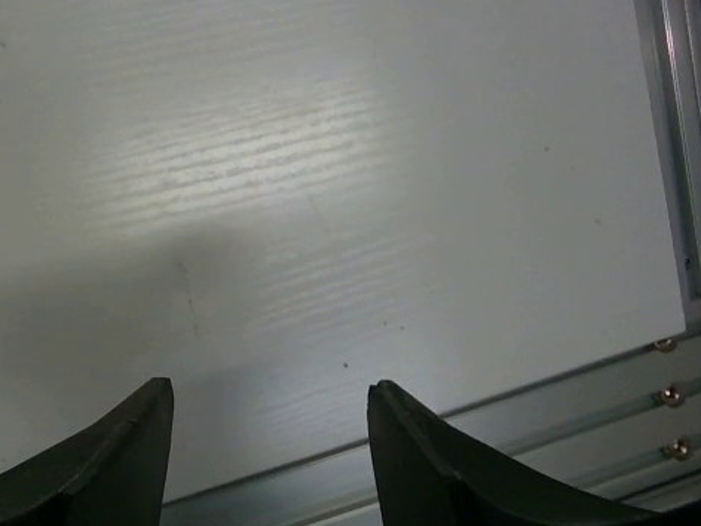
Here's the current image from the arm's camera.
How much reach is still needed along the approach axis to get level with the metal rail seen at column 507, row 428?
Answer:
About 4.9 cm.
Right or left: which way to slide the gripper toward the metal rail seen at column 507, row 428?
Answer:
Right!
